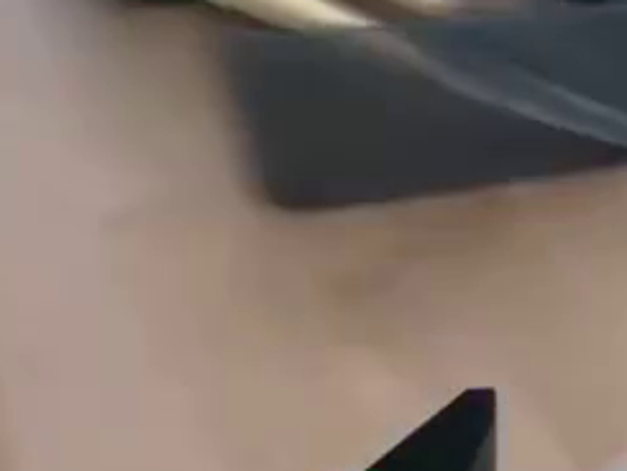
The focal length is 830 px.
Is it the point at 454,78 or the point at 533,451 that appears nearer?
the point at 533,451

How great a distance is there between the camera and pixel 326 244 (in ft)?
1.024

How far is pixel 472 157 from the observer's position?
31.5 cm

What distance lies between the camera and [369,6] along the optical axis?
334 mm

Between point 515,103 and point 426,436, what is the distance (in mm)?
232

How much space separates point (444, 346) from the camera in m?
0.275

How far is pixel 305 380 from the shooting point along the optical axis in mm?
271

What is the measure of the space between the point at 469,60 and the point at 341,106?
1.83 inches

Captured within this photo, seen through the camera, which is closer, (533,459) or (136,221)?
(533,459)

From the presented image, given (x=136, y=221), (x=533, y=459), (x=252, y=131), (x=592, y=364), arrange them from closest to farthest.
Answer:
(x=533, y=459) → (x=592, y=364) → (x=252, y=131) → (x=136, y=221)

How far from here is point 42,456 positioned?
0.261 m

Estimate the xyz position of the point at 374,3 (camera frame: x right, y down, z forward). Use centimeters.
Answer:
(2.5, -9.1, 33.3)

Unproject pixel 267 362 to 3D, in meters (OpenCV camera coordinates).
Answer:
(-0.014, 0.041, 0.278)

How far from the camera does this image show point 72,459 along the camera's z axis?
25.9cm

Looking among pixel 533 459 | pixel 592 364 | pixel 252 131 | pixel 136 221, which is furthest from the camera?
pixel 136 221

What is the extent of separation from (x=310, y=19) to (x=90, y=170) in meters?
0.114

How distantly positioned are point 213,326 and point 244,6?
0.104m

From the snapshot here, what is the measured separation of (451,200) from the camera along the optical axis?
0.323 meters

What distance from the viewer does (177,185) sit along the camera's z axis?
33.9 centimetres

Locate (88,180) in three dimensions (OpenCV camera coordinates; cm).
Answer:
(-8.2, -2.0, 34.3)

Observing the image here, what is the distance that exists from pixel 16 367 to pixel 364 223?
12.4 centimetres

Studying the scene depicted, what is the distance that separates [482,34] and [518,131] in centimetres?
4.8
